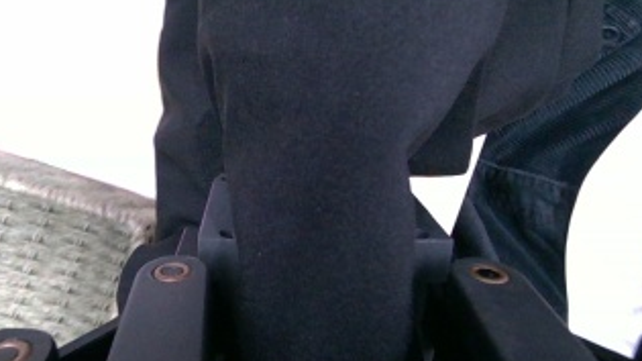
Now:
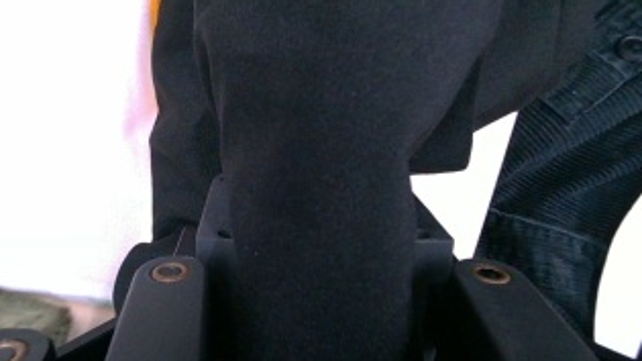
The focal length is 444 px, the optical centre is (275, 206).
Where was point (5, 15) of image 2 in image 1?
[144, 13]
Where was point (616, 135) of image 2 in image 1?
[592, 104]
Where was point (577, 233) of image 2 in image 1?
[557, 181]
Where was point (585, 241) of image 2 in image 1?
[563, 187]
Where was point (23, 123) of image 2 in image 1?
[154, 87]
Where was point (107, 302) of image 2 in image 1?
hidden
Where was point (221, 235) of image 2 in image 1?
on the gripper
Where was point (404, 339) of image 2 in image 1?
on the gripper
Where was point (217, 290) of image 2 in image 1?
on the gripper
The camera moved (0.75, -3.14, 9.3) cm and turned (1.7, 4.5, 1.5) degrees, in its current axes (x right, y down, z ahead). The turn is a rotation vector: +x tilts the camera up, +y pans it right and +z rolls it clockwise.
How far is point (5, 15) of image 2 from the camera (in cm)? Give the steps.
In image 1: (144, 13)
Lens distortion: small
Without the rotation = (144, 13) rotated by (-1.7, -4.5, -1.5) degrees = (102, 27)
Shift in x = 102 − 5 = 97 px
Pixels from centre = 102 − 275 = -173 px
Depth = (focal length × move right − pixels from centre × move ahead) / shift = (444 × 0.75 − (-173) × 9.3) / 97 = (333 − (-1608.9)) / 97 = 1941.9 / 97 = 20.0 cm
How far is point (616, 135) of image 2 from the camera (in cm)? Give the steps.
In image 1: (592, 104)
Lens distortion: small
Without the rotation = (592, 104) rotated by (-1.7, -4.5, -1.5) degrees = (538, 115)
Shift in x = 538 − 616 = -78 px
Pixels from centre = 538 − 275 = 263 px
Depth = (focal length × move right − pixels from centre × move ahead) / shift = (444 × 0.75 − 263 × 9.3) / (-78) = (333 − 2445.9) / (-78) = -2112.9 / (-78) = 27.1 cm
